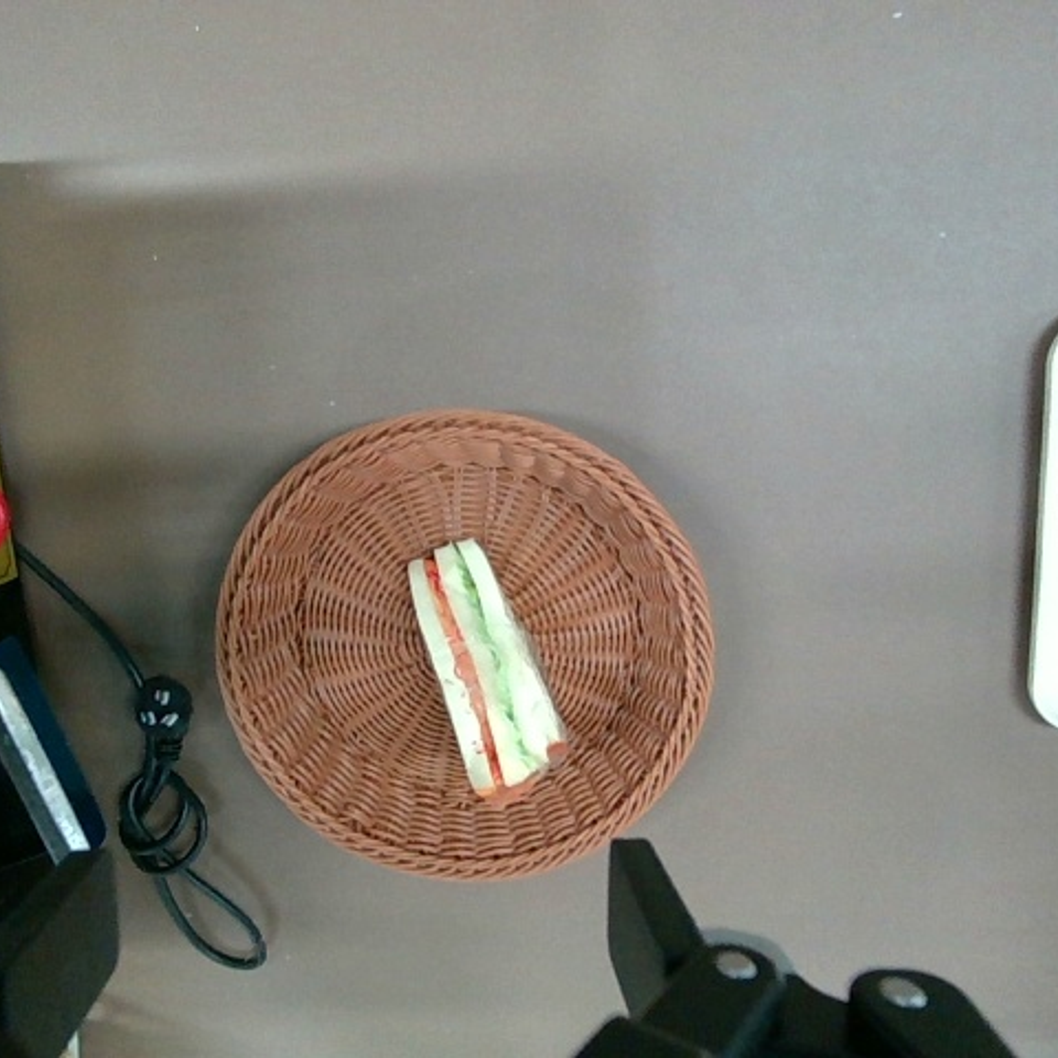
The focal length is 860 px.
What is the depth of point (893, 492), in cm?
52.1
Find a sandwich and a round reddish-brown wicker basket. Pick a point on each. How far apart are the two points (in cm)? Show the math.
Sandwich: at (486, 675), depth: about 46.3 cm
Round reddish-brown wicker basket: at (325, 660), depth: about 55.5 cm
Difference in the image plane: about 10.4 cm
Depth difference = 55.5 - 46.3 = 9.2 cm
Straight-line distance = sqrt(difference in the image plane^2 + depth difference^2) = sqrt(10.4^2 + 9.2^2) = 13.9 cm
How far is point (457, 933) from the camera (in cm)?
60.3
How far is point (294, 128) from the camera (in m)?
0.496
